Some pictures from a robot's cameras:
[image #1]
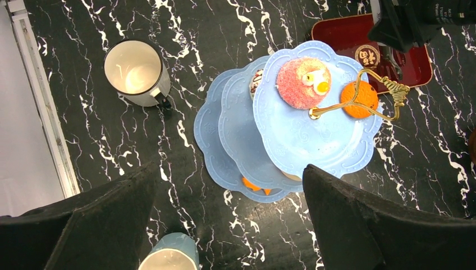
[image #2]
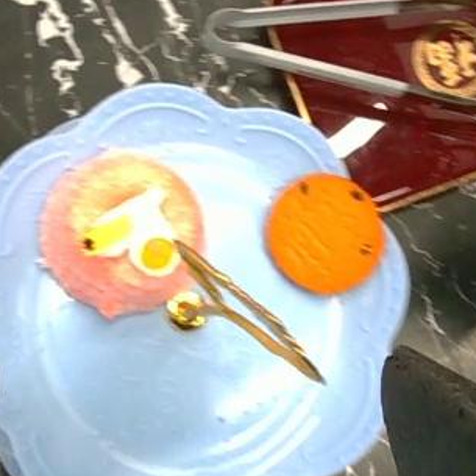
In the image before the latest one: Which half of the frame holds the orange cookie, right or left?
right
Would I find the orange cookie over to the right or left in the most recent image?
right
